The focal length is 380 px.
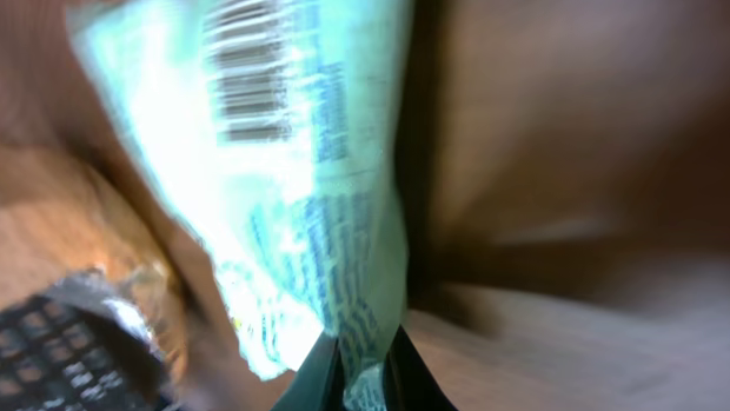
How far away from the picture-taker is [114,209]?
0.723 feet

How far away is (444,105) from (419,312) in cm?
6.4

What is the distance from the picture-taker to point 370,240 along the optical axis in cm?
8.7

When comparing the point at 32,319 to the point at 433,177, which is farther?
the point at 32,319

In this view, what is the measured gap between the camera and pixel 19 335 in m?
0.378

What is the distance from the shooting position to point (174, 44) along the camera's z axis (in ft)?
0.361

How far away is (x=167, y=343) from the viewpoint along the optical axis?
0.239 m

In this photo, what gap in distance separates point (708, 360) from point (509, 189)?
47 millimetres

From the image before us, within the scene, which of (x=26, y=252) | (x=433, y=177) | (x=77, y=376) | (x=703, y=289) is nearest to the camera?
(x=703, y=289)

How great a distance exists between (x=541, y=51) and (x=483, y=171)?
0.99 inches

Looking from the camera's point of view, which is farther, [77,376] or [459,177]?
[77,376]

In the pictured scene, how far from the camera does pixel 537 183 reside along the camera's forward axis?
7.3 centimetres

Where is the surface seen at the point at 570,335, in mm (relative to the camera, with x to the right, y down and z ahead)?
(46, 29, 85)

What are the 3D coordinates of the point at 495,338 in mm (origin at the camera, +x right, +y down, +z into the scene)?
(34, 35, 100)

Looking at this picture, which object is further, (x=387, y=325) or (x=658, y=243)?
(x=387, y=325)

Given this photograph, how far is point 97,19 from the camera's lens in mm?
146

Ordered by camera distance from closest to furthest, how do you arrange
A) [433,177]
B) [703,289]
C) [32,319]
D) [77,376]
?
1. [703,289]
2. [433,177]
3. [32,319]
4. [77,376]

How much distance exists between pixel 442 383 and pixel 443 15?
0.108 meters

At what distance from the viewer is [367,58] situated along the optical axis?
75 millimetres

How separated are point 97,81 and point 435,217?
0.178 m

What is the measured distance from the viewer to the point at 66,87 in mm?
207

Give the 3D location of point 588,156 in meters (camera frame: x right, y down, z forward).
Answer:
(0.038, -0.009, 0.065)

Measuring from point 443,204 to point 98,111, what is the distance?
0.641 feet
